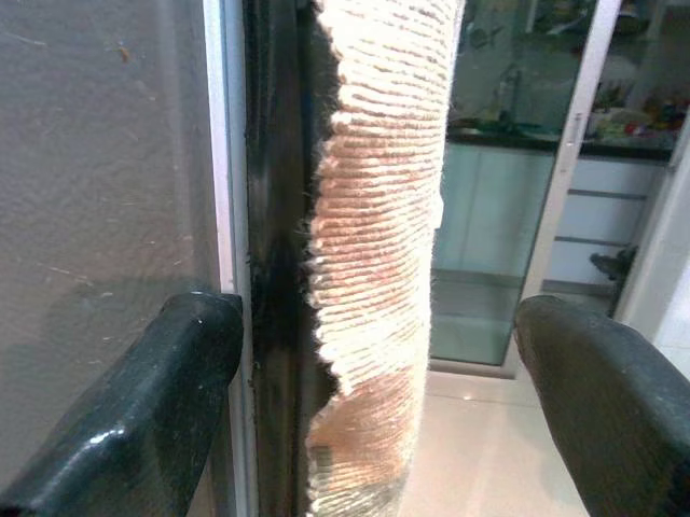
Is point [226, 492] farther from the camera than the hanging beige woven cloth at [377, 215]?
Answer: Yes
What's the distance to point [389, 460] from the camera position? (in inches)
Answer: ~3.8 inches
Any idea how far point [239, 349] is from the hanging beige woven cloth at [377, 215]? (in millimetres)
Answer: ~43 millimetres
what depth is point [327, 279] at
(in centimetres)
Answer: ~7.5 centimetres
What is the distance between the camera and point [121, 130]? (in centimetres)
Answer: ~8.9 centimetres
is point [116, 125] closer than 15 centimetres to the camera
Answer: Yes
